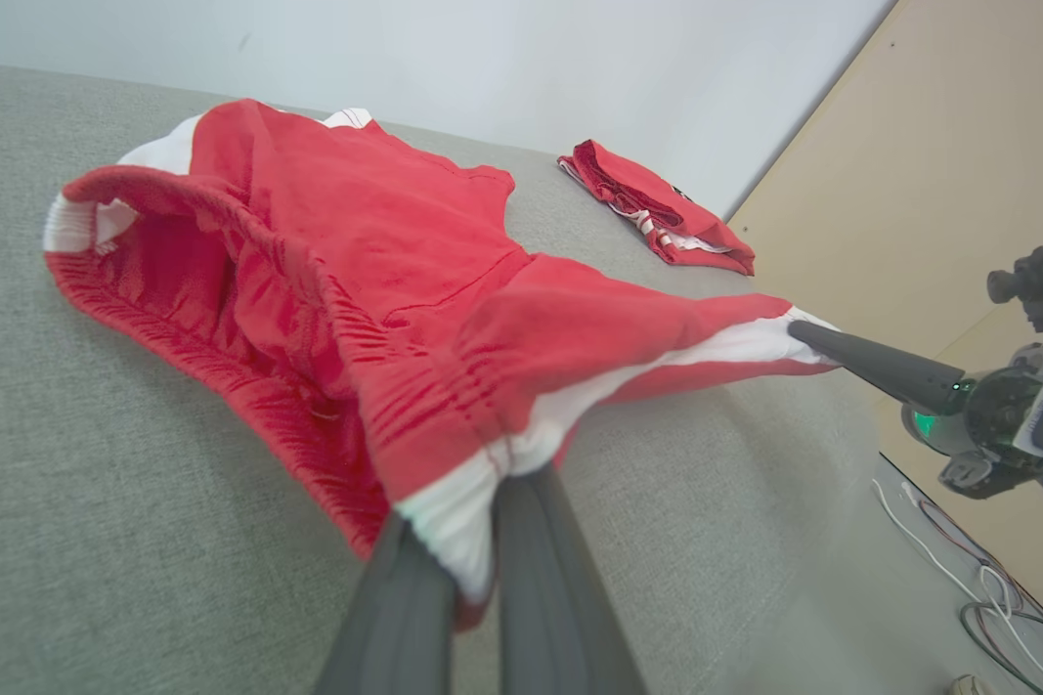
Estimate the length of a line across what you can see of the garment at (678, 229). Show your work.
Physical span ~ 21.8 cm
Edges: (572, 154), (736, 271)
Apparent span = sqrt((736 - 572)**2 + (271 - 154)**2) = 201 px
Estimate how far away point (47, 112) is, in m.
0.234
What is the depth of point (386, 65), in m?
0.559
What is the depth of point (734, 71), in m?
0.920
